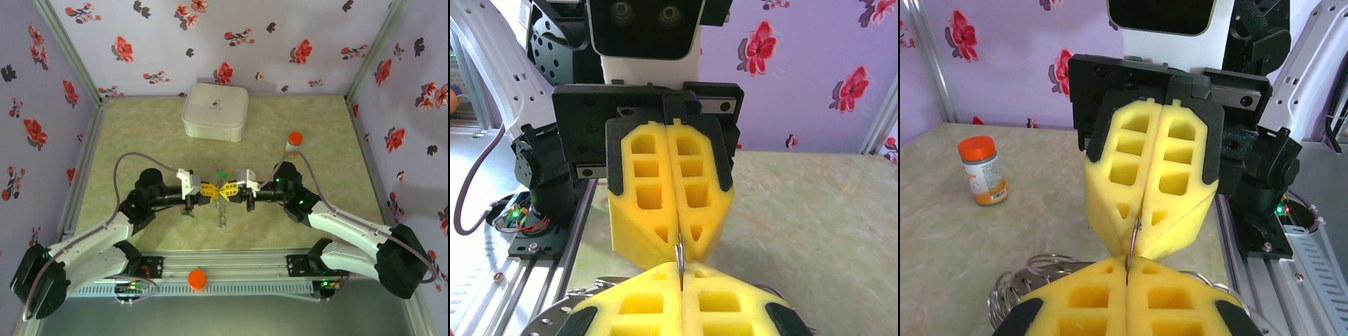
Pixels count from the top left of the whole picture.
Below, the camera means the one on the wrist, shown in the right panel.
> Along the viewing direction, how far away is the bottle @ (982, 170)? Tell me briefly.
It's 0.429 m away.
> how long the bottle @ (982, 170) in real life
Tell me briefly.
It comes to about 0.115 m.
